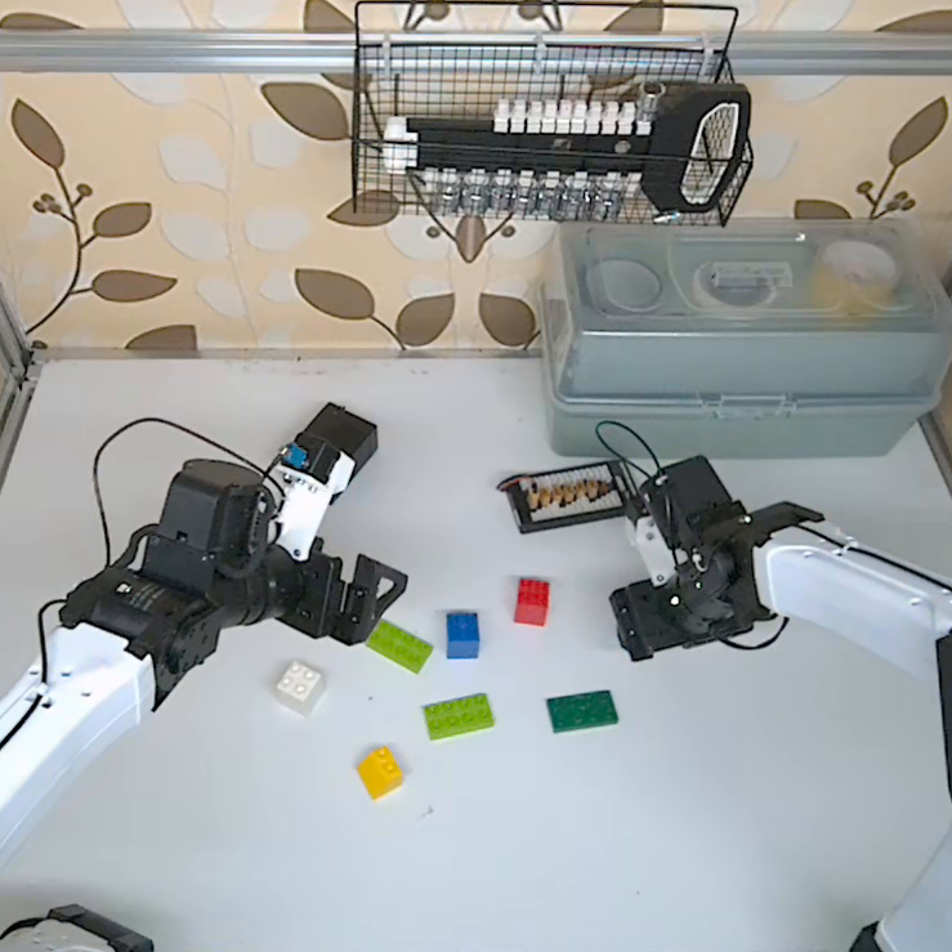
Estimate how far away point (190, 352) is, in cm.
127.0
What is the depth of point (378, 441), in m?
1.13
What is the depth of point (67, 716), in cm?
51.0
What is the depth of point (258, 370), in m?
1.22
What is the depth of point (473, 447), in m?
1.13
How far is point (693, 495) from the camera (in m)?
0.78
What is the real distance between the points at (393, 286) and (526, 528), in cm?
35.1
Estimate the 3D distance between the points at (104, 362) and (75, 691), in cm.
77.4
